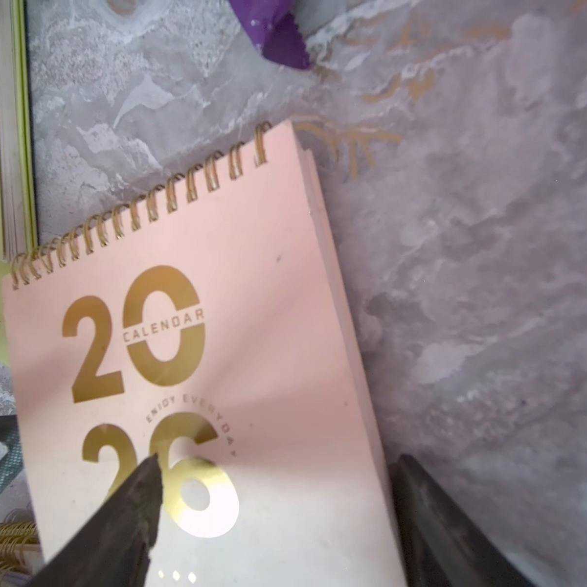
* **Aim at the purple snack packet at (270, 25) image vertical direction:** Up.
